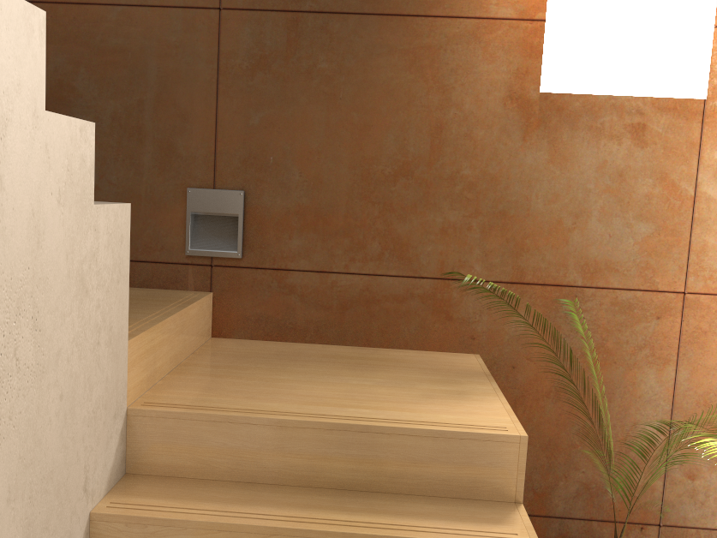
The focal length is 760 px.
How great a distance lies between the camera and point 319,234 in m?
2.93

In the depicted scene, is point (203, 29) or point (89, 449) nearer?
point (89, 449)

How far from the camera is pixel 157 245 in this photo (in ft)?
9.68

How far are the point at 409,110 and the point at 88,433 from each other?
5.61 ft

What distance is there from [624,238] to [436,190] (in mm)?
725

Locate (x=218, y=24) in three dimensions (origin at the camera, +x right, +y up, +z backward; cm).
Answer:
(-53, 92, -286)

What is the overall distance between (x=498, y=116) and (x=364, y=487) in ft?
5.01

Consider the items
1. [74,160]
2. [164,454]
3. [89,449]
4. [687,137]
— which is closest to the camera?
[74,160]

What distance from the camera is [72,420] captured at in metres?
1.62

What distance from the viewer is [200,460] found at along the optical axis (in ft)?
6.54

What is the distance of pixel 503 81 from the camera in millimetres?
2848

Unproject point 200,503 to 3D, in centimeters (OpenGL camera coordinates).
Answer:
(-39, -58, -184)

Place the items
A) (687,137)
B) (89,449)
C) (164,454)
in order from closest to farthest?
(89,449) → (164,454) → (687,137)

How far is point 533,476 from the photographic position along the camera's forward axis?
2.99 metres

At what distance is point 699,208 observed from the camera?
9.42ft

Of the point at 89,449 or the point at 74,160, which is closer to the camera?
the point at 74,160

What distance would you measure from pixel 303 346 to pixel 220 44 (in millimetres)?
1189

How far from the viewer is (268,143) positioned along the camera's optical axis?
2898 mm

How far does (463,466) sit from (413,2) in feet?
5.66

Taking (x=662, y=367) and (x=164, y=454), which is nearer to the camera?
(x=164, y=454)

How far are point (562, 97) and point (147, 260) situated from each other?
1.69 meters

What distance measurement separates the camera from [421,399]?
7.36 feet

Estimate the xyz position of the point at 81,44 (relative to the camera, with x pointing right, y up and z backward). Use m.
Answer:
(-1.06, 0.86, -2.88)
